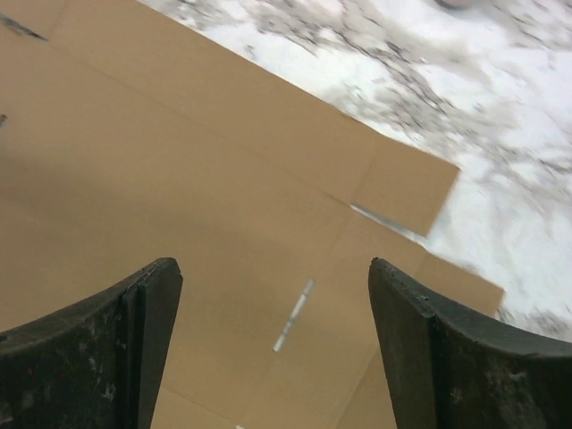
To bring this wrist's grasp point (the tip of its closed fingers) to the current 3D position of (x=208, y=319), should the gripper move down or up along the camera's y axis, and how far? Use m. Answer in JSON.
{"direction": "down", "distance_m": 0.057}

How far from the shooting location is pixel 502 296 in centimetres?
29.3

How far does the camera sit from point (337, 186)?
0.292 metres

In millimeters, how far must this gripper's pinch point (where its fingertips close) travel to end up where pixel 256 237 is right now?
140

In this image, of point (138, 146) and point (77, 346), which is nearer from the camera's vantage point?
point (77, 346)

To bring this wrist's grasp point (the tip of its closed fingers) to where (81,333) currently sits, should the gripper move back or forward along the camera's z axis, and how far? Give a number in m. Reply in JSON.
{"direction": "back", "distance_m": 0.070}

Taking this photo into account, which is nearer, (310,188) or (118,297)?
(118,297)

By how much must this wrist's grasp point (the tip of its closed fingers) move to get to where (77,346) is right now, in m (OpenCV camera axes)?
(-0.037, 0.007, -0.072)

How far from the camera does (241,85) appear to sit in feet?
0.959

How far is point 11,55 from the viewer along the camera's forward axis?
0.286 m

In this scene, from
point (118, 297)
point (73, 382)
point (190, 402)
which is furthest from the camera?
point (190, 402)

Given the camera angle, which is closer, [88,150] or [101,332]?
[101,332]

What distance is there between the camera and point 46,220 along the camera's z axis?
0.926ft

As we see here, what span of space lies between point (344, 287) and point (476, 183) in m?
0.129

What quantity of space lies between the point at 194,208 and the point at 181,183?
0.068 feet

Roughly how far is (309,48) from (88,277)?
23.8 cm

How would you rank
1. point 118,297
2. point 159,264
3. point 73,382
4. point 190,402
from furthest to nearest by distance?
point 190,402 → point 159,264 → point 118,297 → point 73,382

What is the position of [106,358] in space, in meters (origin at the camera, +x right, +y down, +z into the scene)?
(-0.041, 0.033, 0.089)

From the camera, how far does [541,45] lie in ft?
0.995

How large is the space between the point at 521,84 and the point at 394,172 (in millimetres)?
124

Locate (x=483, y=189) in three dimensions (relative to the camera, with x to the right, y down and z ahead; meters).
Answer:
(0.152, -0.020, 0.296)

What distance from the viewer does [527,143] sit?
299 millimetres

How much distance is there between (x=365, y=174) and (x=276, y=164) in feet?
0.222

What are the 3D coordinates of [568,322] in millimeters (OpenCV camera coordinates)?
(218, 83, 295)

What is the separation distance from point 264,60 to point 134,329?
242 mm

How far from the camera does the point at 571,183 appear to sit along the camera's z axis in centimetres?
29.9

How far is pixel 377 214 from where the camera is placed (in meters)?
0.292
